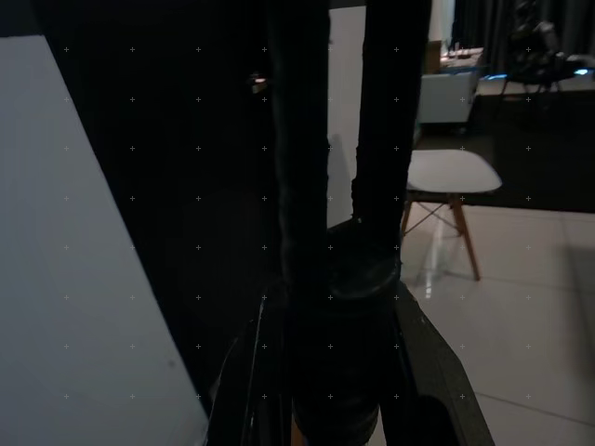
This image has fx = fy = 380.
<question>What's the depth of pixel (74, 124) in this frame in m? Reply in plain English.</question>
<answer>Pixel (74, 124) sits 0.619 meters from the camera.</answer>
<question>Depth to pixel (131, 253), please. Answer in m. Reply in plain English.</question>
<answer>The depth of pixel (131, 253) is 0.723 meters.</answer>
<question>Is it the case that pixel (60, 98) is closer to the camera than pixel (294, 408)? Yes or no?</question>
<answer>no</answer>
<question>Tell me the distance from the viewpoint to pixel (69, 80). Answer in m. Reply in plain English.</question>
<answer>Seen from the camera, pixel (69, 80) lies at a depth of 0.627 meters.</answer>
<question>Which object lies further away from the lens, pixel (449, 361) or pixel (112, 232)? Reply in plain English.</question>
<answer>For pixel (449, 361) versus pixel (112, 232), the deeper object is pixel (112, 232).</answer>
